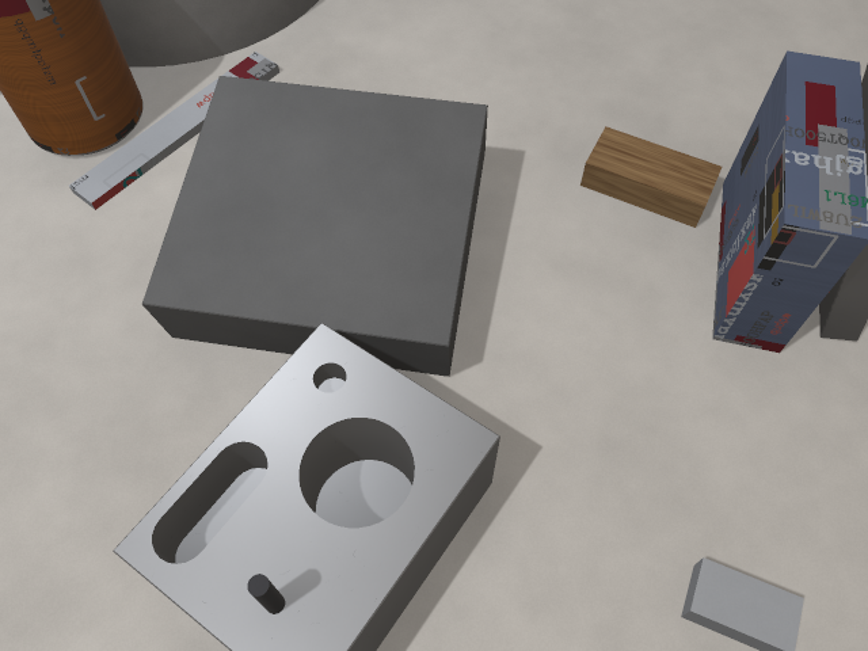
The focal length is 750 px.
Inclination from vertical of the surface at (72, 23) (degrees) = 0
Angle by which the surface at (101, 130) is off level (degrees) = 90
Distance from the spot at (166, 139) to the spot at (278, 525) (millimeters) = 257
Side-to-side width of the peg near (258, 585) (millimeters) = 7
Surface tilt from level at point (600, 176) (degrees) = 89
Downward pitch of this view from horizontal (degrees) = 59
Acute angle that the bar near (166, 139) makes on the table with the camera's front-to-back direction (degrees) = 39
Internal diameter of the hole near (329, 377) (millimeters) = 13
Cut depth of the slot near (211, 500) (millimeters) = 28
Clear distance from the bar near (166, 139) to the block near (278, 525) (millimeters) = 171
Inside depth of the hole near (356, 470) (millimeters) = 44
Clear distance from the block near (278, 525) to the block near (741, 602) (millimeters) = 88
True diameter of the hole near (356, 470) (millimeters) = 42
